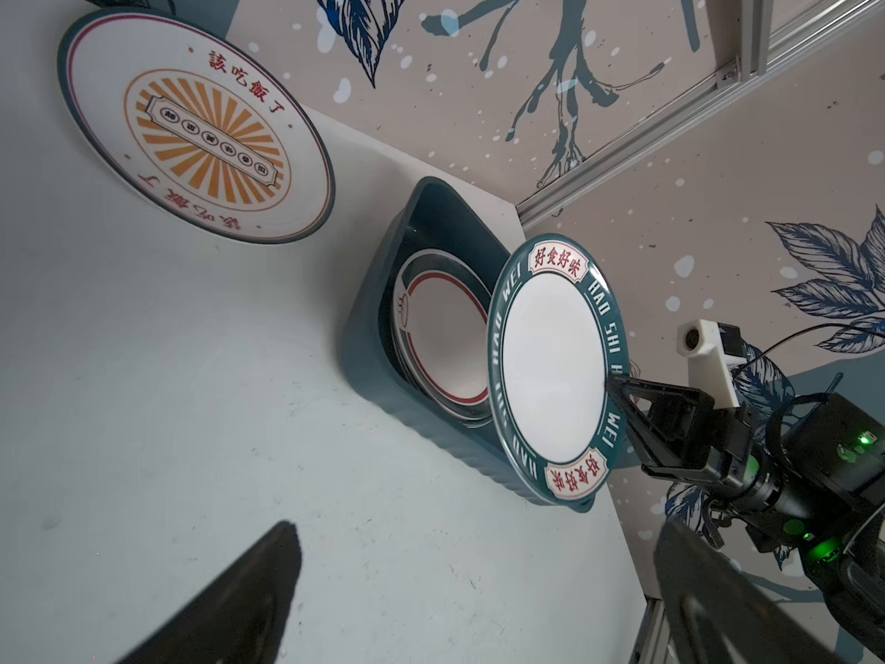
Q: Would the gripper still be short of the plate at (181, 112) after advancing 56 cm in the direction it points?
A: no
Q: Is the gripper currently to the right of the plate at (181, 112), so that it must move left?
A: yes
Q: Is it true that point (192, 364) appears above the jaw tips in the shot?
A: yes
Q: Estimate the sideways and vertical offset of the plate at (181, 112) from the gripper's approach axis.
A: 21.6 cm left, 9.5 cm up
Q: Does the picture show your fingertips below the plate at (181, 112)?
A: yes
